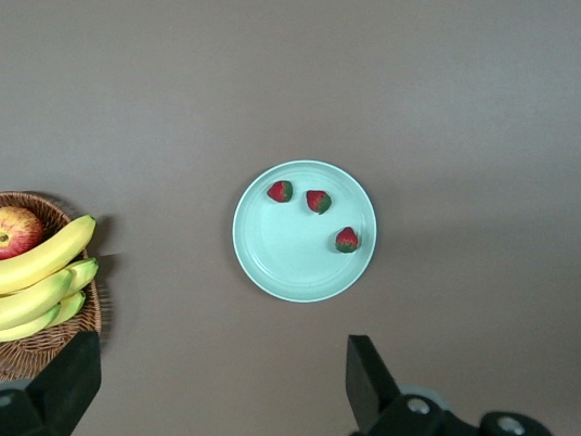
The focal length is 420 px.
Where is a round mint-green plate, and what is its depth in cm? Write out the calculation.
Pixel: (286, 252)
Edges: (233, 231), (375, 231)
Apparent size = 375 − 233 = 142 px
Physical size ≈ 19.8 cm
Distance from the camera = focal length × physical size / apparent size = 420 × 19.8 / 142 = 58.6 cm
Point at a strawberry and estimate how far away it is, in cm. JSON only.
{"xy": [318, 200], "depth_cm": 57.4}
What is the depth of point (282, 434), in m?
0.630
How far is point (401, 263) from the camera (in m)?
0.609
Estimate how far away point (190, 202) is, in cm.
60.5
